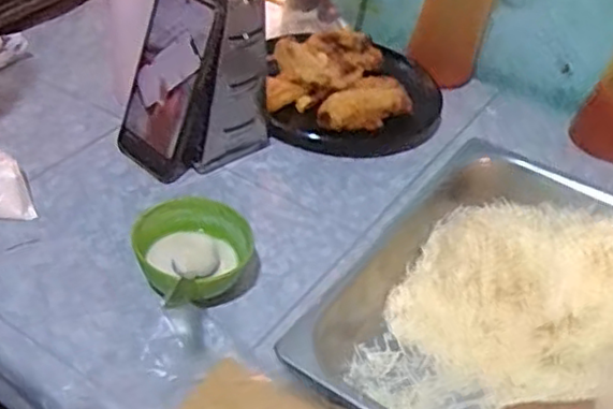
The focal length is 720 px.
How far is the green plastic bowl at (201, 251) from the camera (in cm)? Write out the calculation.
Edge pixels: (132, 249), (256, 250)
Actual span: about 9.9 cm
Span in pixels = sqrt((256 - 132)^2 + (250 - 249)^2) = 124 px
Depth = focal length * actual span / span in pixels = 720 * 9.9 / 124 = 57.5 cm
